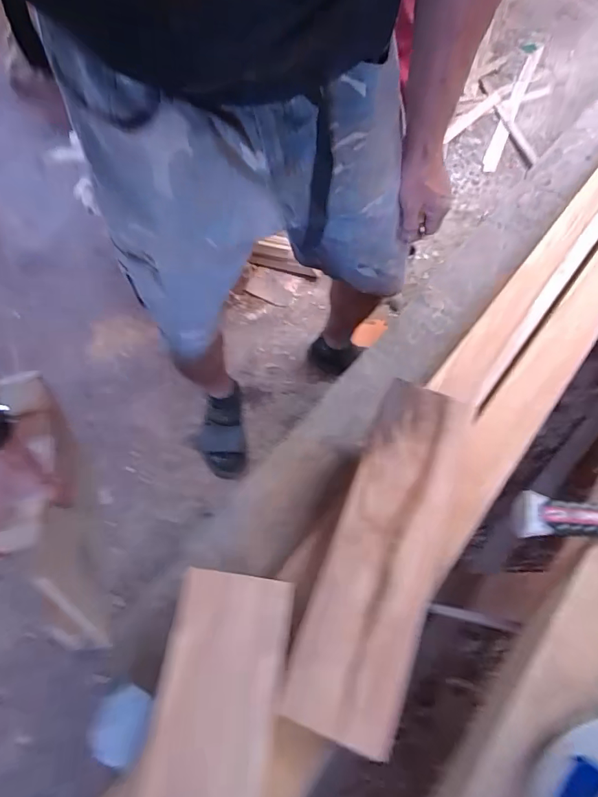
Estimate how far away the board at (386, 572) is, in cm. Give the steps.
Opposite edges: (423, 389), (330, 740)
Real span ≈ 37.5 cm
Span in the image = √((423 - 330)² + (740 - 389)²) = 363 px
Focal length ≈ 430 px
Depth = focal length · real span / span in the image = 430 · 37.5 / 363 = 44.4 cm
